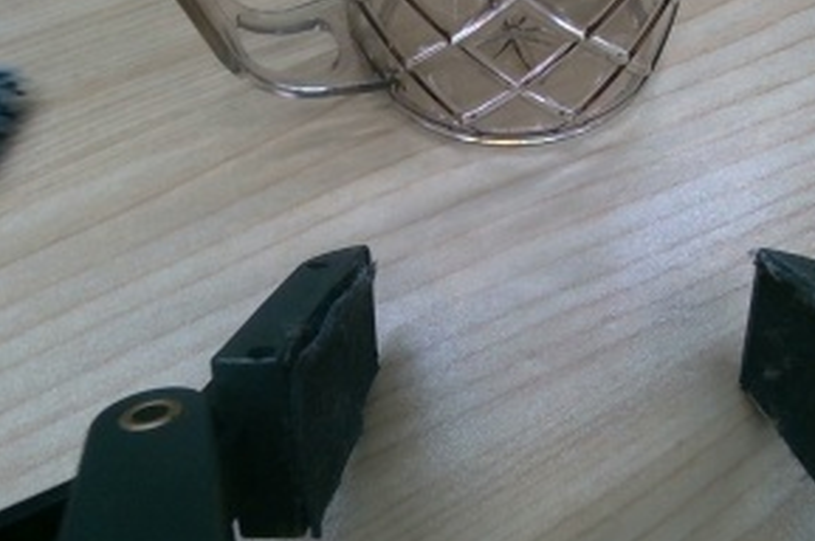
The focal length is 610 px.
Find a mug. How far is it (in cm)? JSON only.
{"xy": [494, 18], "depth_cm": 10.2}
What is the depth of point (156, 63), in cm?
14.3
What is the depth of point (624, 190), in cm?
12.4
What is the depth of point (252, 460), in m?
0.066
